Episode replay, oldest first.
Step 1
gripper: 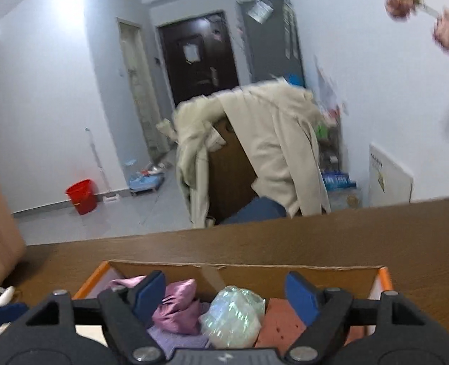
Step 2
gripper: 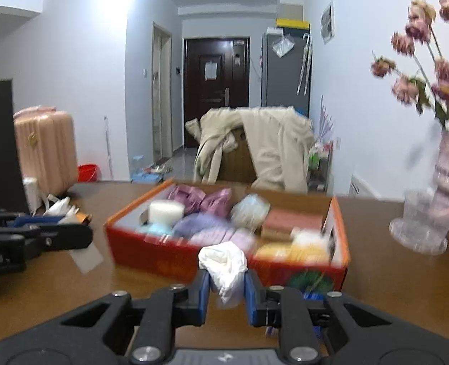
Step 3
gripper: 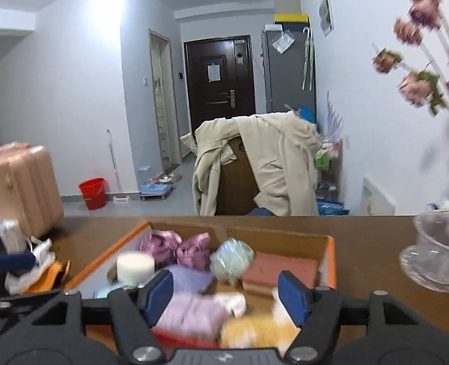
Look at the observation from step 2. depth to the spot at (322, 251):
12.6 in
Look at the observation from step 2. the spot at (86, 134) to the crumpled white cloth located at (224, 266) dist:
124.8 in
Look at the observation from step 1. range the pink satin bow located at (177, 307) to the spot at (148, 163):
127.4 in
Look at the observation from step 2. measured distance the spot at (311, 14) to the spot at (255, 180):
99.1 in
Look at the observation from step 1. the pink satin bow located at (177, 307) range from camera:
9.8 in
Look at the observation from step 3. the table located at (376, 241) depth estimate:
18.4 in
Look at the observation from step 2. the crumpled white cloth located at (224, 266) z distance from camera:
5.2 in
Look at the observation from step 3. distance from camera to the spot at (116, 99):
101.9 in
